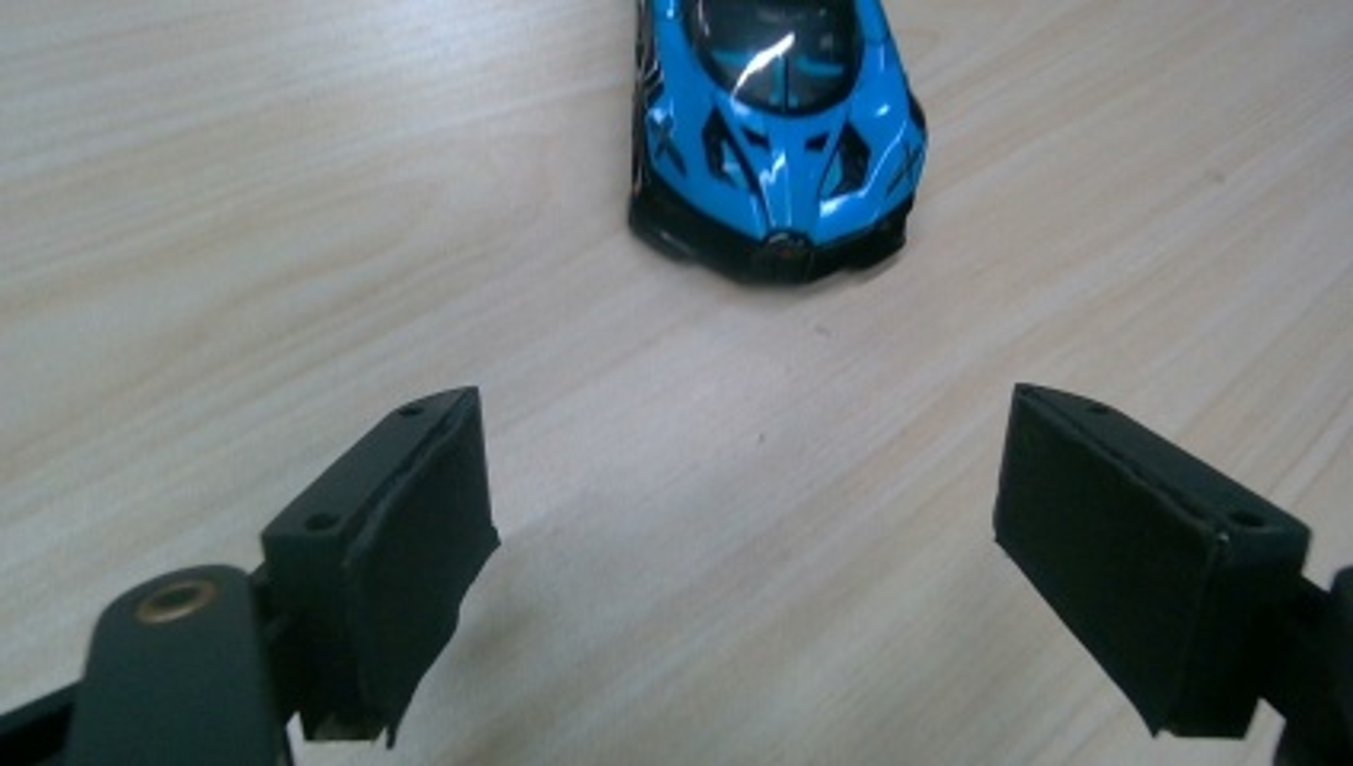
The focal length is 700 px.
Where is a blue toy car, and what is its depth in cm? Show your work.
Position in the image: (777, 129)
Opposite edges: (633, 142), (923, 142)
Apparent span = 923 - 633 = 290 px
True span ≈ 6.7 cm
Distance from the camera = focal length × true span / apparent span = 700 × 6.7 / 290 = 16.2 cm
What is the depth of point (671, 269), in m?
0.161
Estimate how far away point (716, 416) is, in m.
0.146
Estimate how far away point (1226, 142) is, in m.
0.218
